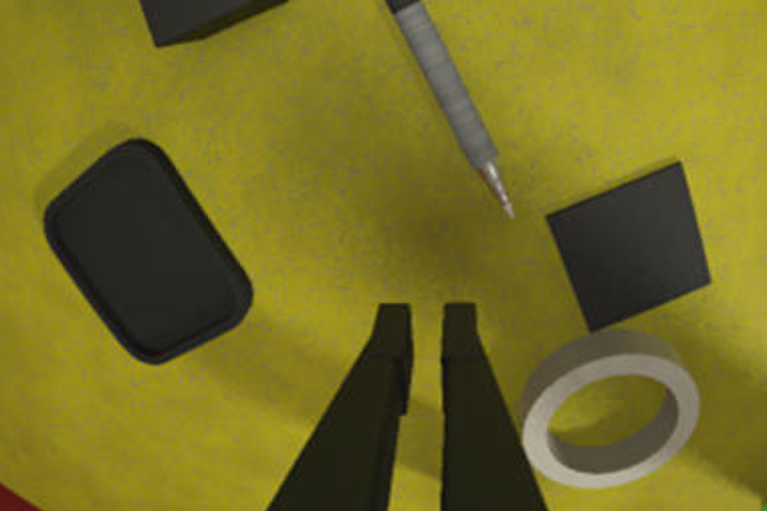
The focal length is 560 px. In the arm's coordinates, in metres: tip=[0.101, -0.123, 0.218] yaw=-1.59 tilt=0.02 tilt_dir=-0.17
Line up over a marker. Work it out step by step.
Marker: pixel (447, 85)
Going straight down, the gripper lands at: (442, 186)
Offset right in the picture ≈ 0.003 m
Offset up in the picture ≈ 0.048 m
Picture right, in the arm's axes = (cos(yaw), sin(yaw)) = (cos(-1.59), sin(-1.59)) = (-0.019, -1.000)
Picture up, in the arm's axes = (-sin(yaw), cos(yaw)) = (1.000, -0.019)
Move = offset right × picture right + offset up × picture up = 0.003 × (-0.019, -1.000) + 0.048 × (1.000, -0.019) = (0.048, -0.004) m
New position = tip + move = (0.101, -0.123) + (0.048, -0.004) = (0.149, -0.127) m
Distance to move = √(0.048² + (-0.004)²) = 0.048 m
Already lined up (within 0.02 m)? 0.048 ≥ 0.02, so no
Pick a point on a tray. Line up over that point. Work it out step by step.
Tray: pixel (146, 255)
Going straight down, the gripper lands at: (442, 186)
Offset right in the picture ≈ -0.162 m
Offset up in the picture ≈ -0.034 m
Picture right, in the arm's axes = (cos(yaw), sin(yaw)) = (cos(-1.59), sin(-1.59)) = (-0.019, -1.000)
Picture up, in the arm's axes = (-sin(yaw), cos(yaw)) = (1.000, -0.019)
Move = offset right × picture right + offset up × picture up = -0.162 × (-0.019, -1.000) + (-0.034) × (1.000, -0.019) = (-0.031, 0.163) m
New position = tip + move = (0.101, -0.123) + (-0.031, 0.163) = (0.070, 0.040) m
Distance to move = √((-0.031)² + 0.163²) = 0.166 m
Already lined up (within 0.02 m)? 0.166 ≥ 0.02, so no
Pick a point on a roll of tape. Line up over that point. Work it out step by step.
Roll of tape: pixel (588, 366)
Going straight down, the gripper lands at: (442, 186)
Offset right in the picture ≈ 0.072 m
Offset up in the picture ≈ -0.087 m
Picture right, in the arm's axes = (cos(yaw), sin(yaw)) = (cos(-1.59), sin(-1.59)) = (-0.019, -1.000)
Picture up, in the arm's axes = (-sin(yaw), cos(yaw)) = (1.000, -0.019)
Move = offset right × picture right + offset up × picture up = 0.072 × (-0.019, -1.000) + (-0.087) × (1.000, -0.019) = (-0.088, -0.070) m
New position = tip + move = (0.101, -0.123) + (-0.088, -0.070) = (0.013, -0.193) m
Distance to move = √((-0.088)² + (-0.070)²) = 0.112 m
Already lined up (within 0.02 m)? 0.112 ≥ 0.02, so no
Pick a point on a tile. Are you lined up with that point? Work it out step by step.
Tile: pixel (632, 247)
Going straight down, the gripper lands at: (442, 186)
Offset right in the picture ≈ 0.094 m
Offset up in the picture ≈ -0.031 m
Picture right, in the arm's axes = (cos(yaw), sin(yaw)) = (cos(-1.59), sin(-1.59)) = (-0.019, -1.000)
Picture up, in the arm's axes = (-sin(yaw), cos(yaw)) = (1.000, -0.019)
Move = offset right × picture right + offset up × picture up = 0.094 × (-0.019, -1.000) + (-0.031) × (1.000, -0.019) = (-0.033, -0.093) m
New position = tip + move = (0.101, -0.123) + (-0.033, -0.093) = (0.068, -0.216) m
Distance to move = √((-0.033)² + (-0.093)²) = 0.099 m
Lined up (within 0.02 m)? 0.099 ≥ 0.02, so no
